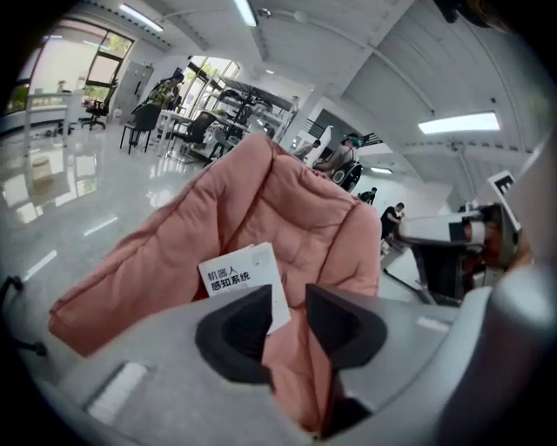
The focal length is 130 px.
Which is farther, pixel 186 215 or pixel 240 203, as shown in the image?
pixel 240 203

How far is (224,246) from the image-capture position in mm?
383

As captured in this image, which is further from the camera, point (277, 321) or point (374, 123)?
point (374, 123)

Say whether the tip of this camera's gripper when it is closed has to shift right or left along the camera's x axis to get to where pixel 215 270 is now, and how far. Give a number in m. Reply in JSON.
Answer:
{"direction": "left", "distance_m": 0.169}

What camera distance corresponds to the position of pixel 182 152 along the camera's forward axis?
2.213 meters

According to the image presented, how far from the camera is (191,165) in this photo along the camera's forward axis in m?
2.027

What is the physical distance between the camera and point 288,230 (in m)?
0.479

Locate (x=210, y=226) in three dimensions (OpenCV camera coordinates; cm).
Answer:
(-18.8, 1.3, 31.1)

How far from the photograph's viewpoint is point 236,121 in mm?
1916

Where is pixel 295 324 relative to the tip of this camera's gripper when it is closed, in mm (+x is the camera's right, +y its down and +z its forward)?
(34, 309, 283)

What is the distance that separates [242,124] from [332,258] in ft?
8.647

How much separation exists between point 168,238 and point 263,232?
0.282 m

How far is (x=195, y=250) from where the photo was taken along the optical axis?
259 millimetres

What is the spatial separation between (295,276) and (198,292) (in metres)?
0.303

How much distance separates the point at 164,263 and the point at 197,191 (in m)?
0.179

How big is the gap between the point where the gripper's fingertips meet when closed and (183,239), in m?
0.248

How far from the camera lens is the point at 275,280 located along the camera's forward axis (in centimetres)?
35.4

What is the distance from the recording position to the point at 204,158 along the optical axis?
232.8cm

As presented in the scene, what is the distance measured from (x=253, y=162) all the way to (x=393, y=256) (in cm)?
379.5

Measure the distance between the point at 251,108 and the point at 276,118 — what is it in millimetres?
465

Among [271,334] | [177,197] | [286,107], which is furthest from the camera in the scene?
[286,107]

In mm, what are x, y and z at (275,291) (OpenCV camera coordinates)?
(-23, 200, 350)

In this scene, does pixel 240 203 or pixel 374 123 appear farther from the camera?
pixel 374 123

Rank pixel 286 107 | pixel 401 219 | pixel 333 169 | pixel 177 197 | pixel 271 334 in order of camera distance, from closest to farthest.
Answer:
pixel 177 197 < pixel 271 334 < pixel 333 169 < pixel 286 107 < pixel 401 219

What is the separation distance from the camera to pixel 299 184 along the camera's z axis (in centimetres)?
46.1

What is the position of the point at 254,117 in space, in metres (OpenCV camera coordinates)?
(-0.523, -1.890, 1.977)

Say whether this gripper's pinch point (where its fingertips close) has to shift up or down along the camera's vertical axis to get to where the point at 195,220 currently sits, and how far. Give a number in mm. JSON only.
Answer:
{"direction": "up", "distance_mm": 55}
